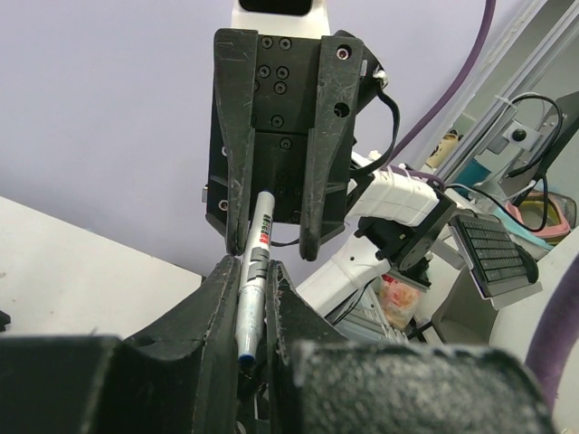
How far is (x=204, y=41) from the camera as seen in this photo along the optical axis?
2.168 feet

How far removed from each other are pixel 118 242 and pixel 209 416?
2.740ft

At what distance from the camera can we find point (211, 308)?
0.301ft

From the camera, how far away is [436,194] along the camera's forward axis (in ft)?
1.677

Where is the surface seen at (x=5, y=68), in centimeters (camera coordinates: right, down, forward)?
(-48.4, -25.4, 63.6)

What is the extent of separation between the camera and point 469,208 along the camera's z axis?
29.66 inches

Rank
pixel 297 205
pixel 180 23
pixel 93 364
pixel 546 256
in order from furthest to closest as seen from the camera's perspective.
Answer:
1. pixel 546 256
2. pixel 180 23
3. pixel 297 205
4. pixel 93 364

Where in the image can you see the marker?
(261, 231)

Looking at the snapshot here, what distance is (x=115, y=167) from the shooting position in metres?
0.745

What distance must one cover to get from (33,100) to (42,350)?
799 millimetres

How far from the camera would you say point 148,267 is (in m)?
0.758

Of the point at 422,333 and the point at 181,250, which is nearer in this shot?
the point at 181,250

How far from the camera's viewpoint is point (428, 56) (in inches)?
28.82

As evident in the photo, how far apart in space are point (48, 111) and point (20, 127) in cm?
6.3

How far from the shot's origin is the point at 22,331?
1.682ft

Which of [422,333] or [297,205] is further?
[422,333]

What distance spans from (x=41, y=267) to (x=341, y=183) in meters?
0.602

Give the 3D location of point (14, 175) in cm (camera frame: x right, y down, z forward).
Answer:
(-53.4, -8.0, 72.4)
